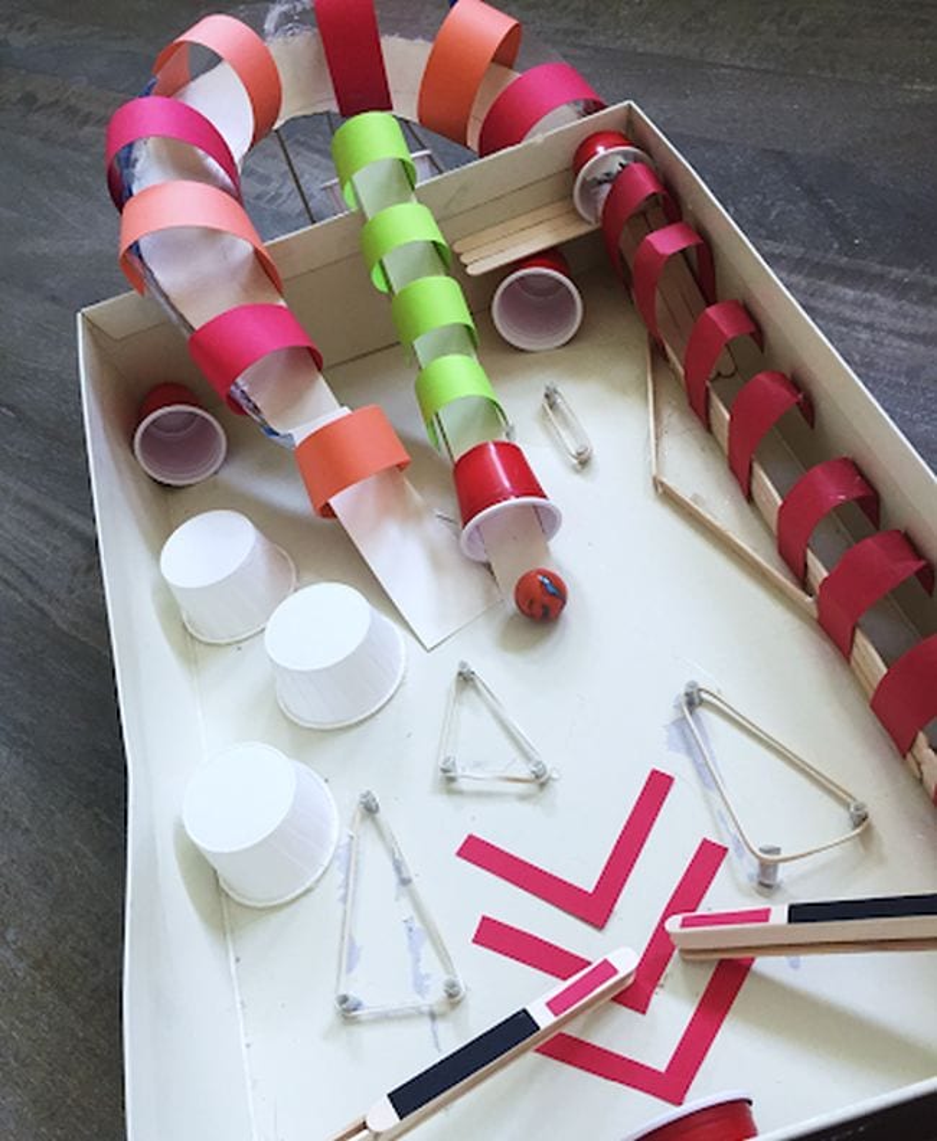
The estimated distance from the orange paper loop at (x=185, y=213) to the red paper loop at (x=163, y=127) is 2.0 inches.
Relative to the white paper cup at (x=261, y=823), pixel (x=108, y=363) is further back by 6.2 inches.
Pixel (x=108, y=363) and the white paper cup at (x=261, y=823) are 11.4 inches apart.
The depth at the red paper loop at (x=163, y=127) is 38.0 inches.
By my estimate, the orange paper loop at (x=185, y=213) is 37.4 inches from the camera.
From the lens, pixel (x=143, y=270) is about 38.1 inches away.
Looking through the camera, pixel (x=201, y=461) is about 40.6 inches away.
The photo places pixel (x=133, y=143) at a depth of 38.4 inches.
